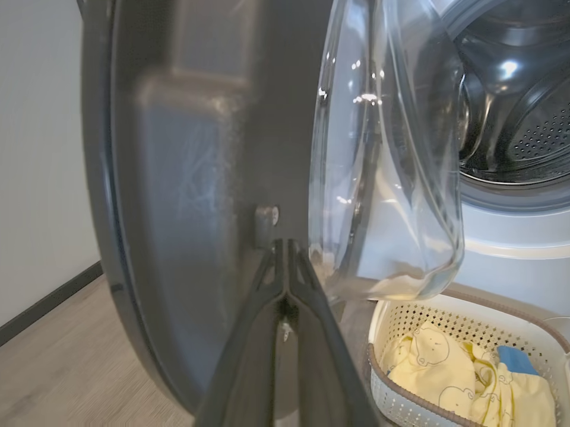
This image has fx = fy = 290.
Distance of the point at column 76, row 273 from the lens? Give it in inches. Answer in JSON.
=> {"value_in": 32.0}
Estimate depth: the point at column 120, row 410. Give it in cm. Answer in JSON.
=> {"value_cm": 57.7}
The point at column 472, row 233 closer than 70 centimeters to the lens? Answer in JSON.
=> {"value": true}
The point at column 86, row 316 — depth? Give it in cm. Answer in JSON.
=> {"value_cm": 78.6}
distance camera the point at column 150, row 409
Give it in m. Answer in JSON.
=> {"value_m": 0.574}
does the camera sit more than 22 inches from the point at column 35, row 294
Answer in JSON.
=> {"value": true}
